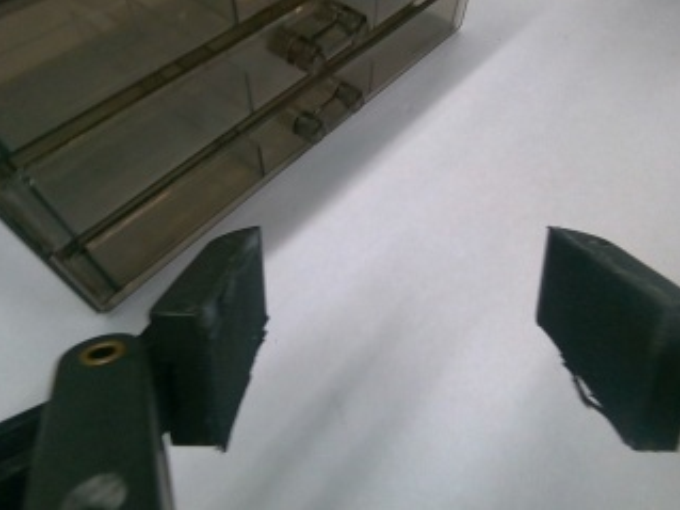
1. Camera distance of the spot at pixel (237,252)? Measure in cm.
9.1 centimeters or so.
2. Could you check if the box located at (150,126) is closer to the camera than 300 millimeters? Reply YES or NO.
YES.
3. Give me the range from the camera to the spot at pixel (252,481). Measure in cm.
Looks like 14.1 centimeters.
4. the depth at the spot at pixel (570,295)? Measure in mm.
Approximately 89 millimeters.
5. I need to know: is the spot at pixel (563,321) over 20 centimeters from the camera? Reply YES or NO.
NO.
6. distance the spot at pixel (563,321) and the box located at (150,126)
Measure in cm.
It comes to 12.1 centimeters.
